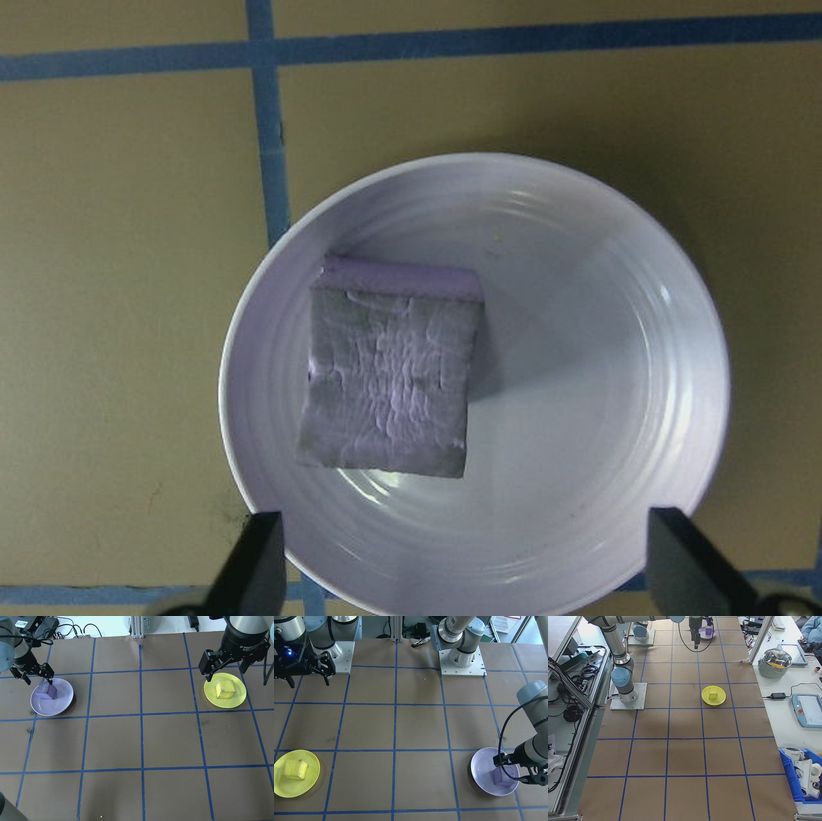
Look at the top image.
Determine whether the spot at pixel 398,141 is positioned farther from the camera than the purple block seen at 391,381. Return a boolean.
true
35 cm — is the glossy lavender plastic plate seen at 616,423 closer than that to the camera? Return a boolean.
true
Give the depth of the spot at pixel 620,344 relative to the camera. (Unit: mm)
Roughly 245 mm.
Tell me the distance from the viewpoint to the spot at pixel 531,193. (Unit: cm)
I'd say 22.1 cm.
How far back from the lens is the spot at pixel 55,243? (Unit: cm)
It's 24.4 cm away.
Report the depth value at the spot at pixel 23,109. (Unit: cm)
The spot at pixel 23,109 sits about 23.3 cm away.
